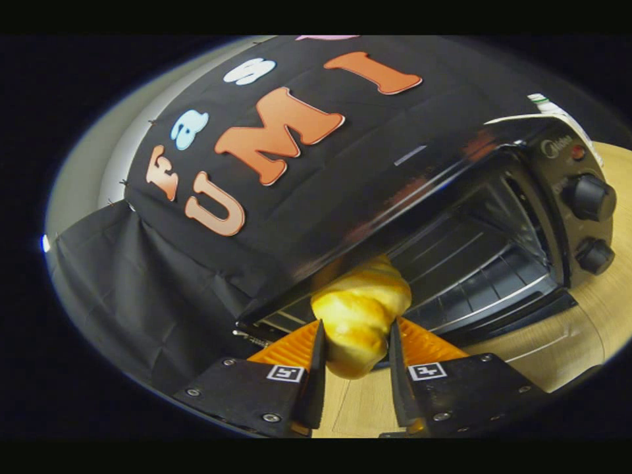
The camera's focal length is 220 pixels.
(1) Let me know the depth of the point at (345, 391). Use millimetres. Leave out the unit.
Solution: 227
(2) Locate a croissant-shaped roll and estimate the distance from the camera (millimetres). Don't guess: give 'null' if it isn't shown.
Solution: (360, 315), 116 mm
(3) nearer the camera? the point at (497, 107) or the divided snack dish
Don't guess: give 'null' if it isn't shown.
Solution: null
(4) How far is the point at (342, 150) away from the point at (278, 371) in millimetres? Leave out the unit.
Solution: 647
